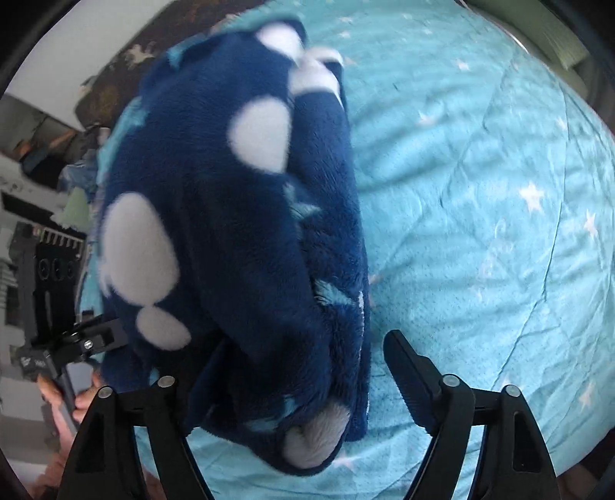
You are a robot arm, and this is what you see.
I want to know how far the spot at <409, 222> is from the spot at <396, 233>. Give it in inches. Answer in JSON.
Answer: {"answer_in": 0.5}
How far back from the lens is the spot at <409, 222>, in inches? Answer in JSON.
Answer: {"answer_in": 5.7}
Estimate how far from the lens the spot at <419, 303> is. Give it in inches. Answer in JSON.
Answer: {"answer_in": 5.3}
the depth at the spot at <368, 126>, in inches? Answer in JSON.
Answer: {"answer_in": 6.7}
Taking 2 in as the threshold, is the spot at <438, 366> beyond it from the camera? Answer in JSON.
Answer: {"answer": true}
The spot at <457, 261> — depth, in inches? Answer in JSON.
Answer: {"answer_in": 5.1}
